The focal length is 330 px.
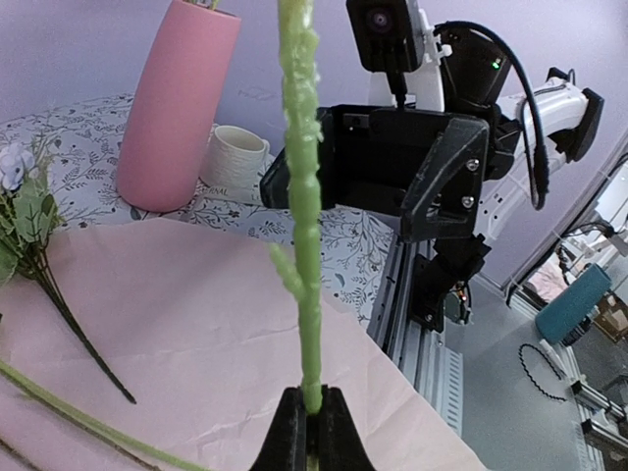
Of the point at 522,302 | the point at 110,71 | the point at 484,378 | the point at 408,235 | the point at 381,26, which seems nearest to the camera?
the point at 408,235

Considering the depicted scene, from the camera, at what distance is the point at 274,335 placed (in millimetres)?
362

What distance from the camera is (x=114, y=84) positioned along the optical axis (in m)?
0.618

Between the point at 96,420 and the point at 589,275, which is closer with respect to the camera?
the point at 96,420

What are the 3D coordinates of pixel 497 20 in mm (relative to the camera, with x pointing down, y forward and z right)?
(-423, 506, 375)

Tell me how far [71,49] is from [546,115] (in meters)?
0.767

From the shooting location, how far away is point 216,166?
50.9 cm

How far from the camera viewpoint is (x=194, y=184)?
445 mm

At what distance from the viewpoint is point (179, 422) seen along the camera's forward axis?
0.242 meters

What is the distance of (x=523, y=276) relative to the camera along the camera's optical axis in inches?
27.41

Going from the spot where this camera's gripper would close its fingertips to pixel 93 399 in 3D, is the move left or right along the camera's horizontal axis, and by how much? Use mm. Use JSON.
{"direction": "left", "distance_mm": 184}

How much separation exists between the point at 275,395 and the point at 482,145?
11.21 inches

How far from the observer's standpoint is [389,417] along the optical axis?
1.072 feet

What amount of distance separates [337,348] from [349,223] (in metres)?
0.312

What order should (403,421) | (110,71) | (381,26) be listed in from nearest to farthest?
(381,26)
(403,421)
(110,71)

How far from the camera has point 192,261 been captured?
38.5cm

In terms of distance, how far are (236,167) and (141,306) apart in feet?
0.900

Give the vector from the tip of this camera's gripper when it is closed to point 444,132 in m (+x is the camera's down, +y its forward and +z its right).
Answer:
(-0.106, 0.074, 0.072)

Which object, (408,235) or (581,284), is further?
(581,284)

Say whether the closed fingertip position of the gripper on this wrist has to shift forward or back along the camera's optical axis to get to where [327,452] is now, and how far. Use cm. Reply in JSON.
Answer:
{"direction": "back", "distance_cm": 3.3}

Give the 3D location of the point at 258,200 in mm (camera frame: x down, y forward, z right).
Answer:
(-52, 557, -88)

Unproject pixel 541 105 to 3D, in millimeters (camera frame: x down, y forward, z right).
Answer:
(-144, 302, 264)

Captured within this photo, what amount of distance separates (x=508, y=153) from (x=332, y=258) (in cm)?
32.3

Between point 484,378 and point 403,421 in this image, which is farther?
point 484,378

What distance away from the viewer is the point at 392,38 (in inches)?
6.26

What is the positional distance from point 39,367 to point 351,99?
70.3cm

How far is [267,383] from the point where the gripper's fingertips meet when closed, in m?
0.245
